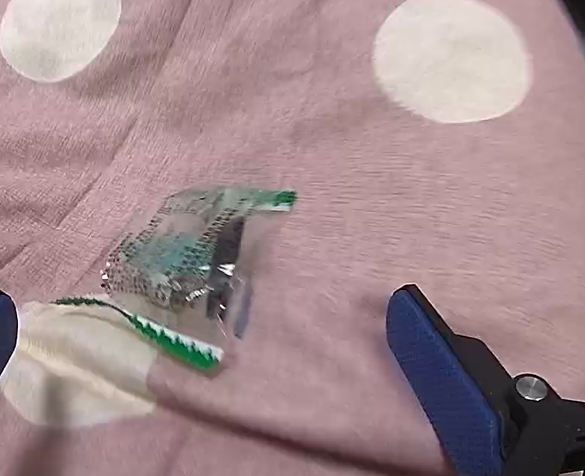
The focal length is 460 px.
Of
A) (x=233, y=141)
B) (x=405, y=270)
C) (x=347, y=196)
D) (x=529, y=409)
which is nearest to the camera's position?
(x=529, y=409)

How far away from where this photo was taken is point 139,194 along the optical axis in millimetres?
192

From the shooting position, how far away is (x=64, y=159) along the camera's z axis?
0.19 meters

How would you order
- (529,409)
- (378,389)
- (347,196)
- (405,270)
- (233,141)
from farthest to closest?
(233,141), (347,196), (405,270), (378,389), (529,409)

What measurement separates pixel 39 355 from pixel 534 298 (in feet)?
0.51

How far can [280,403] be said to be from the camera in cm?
11.0

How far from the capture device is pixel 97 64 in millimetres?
198

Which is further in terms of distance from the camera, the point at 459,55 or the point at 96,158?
the point at 96,158

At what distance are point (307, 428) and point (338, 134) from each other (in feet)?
0.35

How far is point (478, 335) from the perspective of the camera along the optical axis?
0.387ft

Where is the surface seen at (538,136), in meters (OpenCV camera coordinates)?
(0.095, -0.034, 0.156)

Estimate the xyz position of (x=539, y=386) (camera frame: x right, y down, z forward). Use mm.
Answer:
(49, 30, 79)

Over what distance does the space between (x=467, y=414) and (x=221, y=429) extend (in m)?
0.07

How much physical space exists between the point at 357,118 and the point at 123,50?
0.388ft

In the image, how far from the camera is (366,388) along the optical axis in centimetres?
10.8

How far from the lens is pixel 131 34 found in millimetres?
197

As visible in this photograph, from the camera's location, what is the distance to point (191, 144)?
0.646ft

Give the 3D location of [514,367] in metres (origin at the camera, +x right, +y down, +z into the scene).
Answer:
(0.060, 0.036, 0.111)

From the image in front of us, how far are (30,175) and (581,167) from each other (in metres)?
0.23

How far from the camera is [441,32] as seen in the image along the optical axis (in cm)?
17.2

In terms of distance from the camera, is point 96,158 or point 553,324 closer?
point 553,324

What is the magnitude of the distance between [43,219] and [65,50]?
0.09m

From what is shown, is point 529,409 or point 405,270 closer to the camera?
point 529,409
